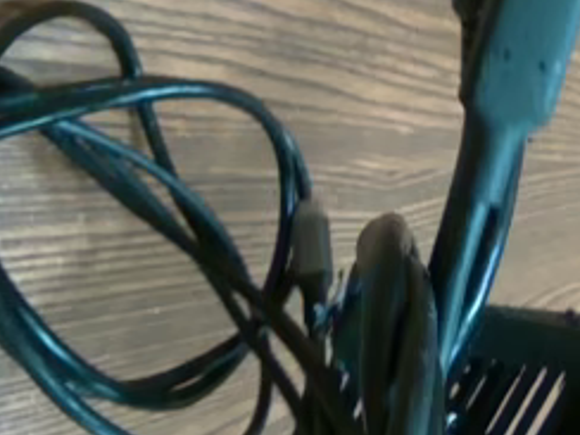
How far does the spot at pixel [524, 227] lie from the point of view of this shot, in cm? Approx. 47.0 centimeters
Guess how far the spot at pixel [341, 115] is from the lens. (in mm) Approx. 320 millimeters
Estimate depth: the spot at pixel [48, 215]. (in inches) Approx. 9.3 inches
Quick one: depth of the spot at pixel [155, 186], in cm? Approx. 25.8 centimeters
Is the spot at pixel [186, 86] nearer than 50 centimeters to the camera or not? Yep
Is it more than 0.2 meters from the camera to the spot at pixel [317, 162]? Yep
